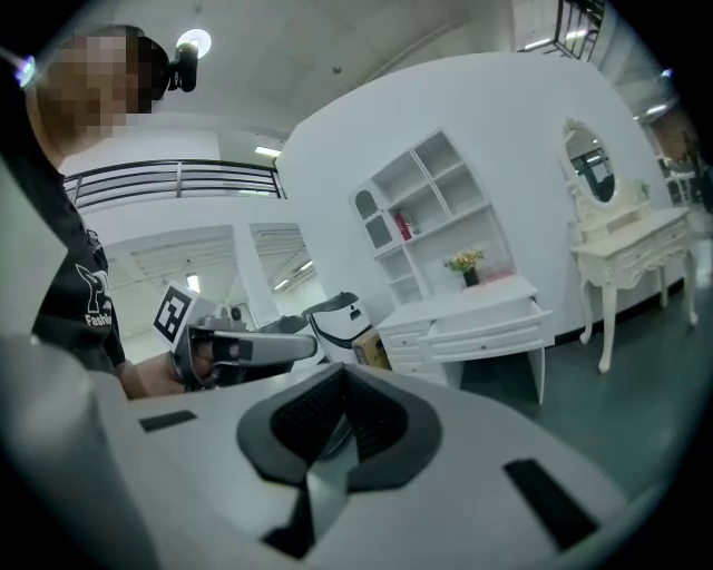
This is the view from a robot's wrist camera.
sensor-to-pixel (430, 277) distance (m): 1.46
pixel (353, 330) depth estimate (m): 1.57
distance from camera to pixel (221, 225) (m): 1.68
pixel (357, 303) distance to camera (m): 1.75
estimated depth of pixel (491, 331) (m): 0.56
